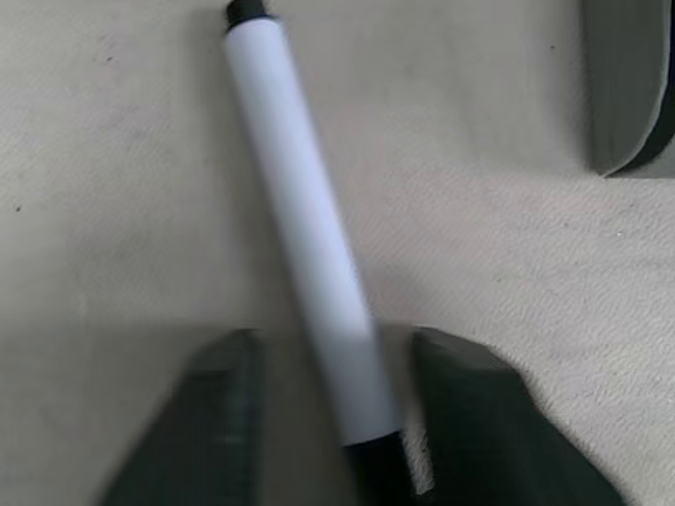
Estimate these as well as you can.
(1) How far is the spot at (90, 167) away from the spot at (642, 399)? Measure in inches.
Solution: It comes to 3.9 in.
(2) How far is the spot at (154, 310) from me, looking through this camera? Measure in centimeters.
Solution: 10.2 cm, roughly.
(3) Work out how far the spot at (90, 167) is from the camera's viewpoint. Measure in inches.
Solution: Somewhere near 4.1 in.
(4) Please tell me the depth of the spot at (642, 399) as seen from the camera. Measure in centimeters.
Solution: Around 11.0 cm.
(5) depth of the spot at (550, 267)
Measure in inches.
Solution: It's 4.4 in away.
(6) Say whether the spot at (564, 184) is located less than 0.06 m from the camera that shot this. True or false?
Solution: false
